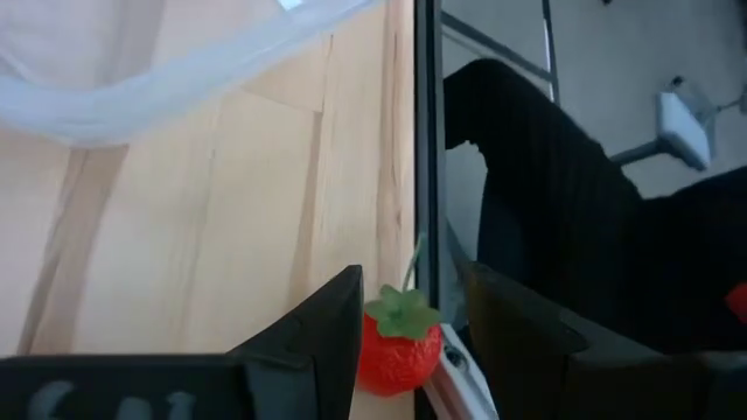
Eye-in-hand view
**Question:** What left-right shift would put the TCP in line with the toy strawberry at (396, 345), in centimeters?
**Answer:** left by 0.3 centimeters

**Question:** Please report the up or down distance, in the wrist camera image, between the gripper's pointing line and the toy strawberry at (396, 345). Give it in centimeters.
**Answer:** down by 3.6 centimeters

